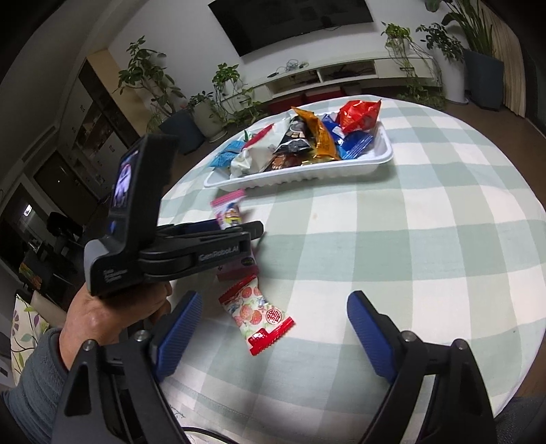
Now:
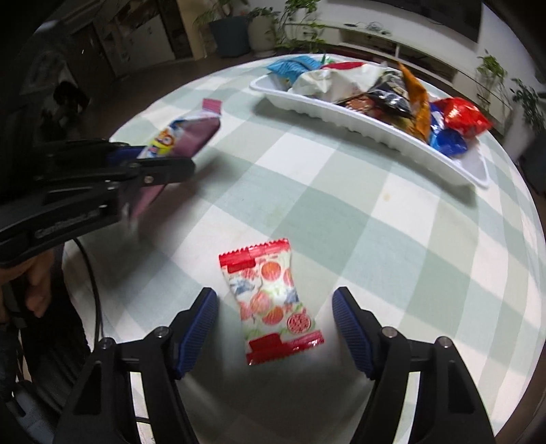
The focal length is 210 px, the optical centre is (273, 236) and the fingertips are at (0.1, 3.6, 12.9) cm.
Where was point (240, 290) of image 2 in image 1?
[233, 310]
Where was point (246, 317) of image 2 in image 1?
[240, 324]
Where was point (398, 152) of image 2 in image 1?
[316, 179]
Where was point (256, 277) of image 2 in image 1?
[239, 299]
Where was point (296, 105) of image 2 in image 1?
[239, 185]
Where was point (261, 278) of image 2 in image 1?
[242, 299]
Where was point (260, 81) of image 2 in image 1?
[210, 178]
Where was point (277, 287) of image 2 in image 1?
[252, 299]
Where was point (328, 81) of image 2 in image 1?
[248, 158]
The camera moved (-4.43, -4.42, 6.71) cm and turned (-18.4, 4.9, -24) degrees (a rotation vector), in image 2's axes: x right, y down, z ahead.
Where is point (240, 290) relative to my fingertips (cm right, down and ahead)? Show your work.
Same point in image 1: (233, 310)
Lens distortion: small
With the camera's turn undone = (233, 310) rotated by (18.4, -4.9, 24) degrees = (204, 217)
Shift in y = 217 − 290 = -73 px
Pixels from centre = 217 − 236 = -19 px
Depth = (focal length × move down − pixels from centre × move ahead) ÷ shift = (210 × (-4.42) − (-19) × 6.71) ÷ (-73) = (-928.2 − (-127.49)) ÷ (-73) = -800.71 ÷ (-73) = 11.0 cm
Right of the camera = (x − centre x) × depth ÷ focal length = (240 − 273) × 11.0 ÷ 210 = -1.7 cm
Down from the camera = (y − centre y) × depth ÷ focal length = (290 − 236) × 11.0 ÷ 210 = 2.8 cm
Offset = (right, down, depth) − fingertips = (-1.7, 2.8, 11.0) − (0.1, 3.6, 12.9) = (-1.8, -0.8, -1.9) cm
Between the fingers? maybe
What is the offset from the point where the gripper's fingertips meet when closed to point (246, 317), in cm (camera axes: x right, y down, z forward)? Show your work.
Same point in image 1: (240, 324)
Lens distortion: small
With the camera's turn undone = (240, 324) rotated by (18.4, -4.9, 24) degrees = (206, 232)
Shift in y = 232 − 317 = -85 px
Pixels from centre = 232 − 236 = -4 px
Depth = (focal length × move down − pixels from centre × move ahead) ÷ shift = (210 × (-4.42) − (-4) × 6.71) ÷ (-85) = (-928.2 − (-26.84)) ÷ (-85) = -901.36 ÷ (-85) = 10.6 cm
Right of the camera ≈ -1.4 cm
Down from the camera ≈ 4.3 cm
Offset = (right, down, depth) − fingertips = (-1.4, 4.3, 10.6) − (0.1, 3.6, 12.9) = (-1.5, 0.7, -2.3) cm
Between the fingers? yes
